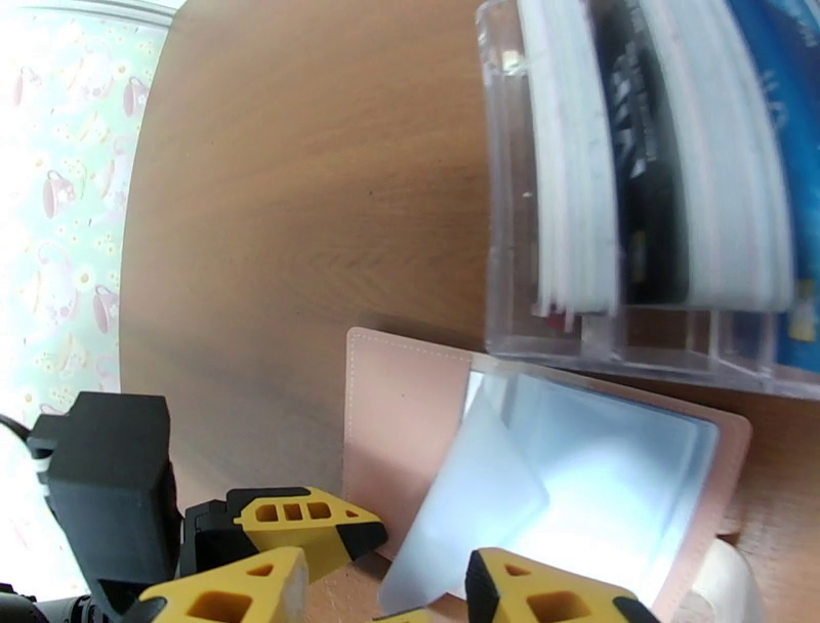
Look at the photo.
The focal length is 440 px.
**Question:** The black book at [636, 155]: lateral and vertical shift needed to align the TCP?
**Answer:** Roughly 4.6 centimetres to the right and 8.5 centimetres up.

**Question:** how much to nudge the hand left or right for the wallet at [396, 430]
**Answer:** Roughly 0.6 centimetres to the left for the wallet at [396, 430].

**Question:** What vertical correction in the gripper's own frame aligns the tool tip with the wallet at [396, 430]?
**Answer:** The TCP, moving up or down in the end effector's frame to center on the wallet at [396, 430], needs to go 3.6 centimetres down.

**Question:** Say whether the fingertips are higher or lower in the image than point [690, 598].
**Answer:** The fingertips are higher in the image.

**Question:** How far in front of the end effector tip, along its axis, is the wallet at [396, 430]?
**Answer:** I'd say 9.0 centimetres.

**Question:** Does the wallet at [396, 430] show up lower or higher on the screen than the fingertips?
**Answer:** In the picture, the wallet at [396, 430] appears higher than the fingertips.

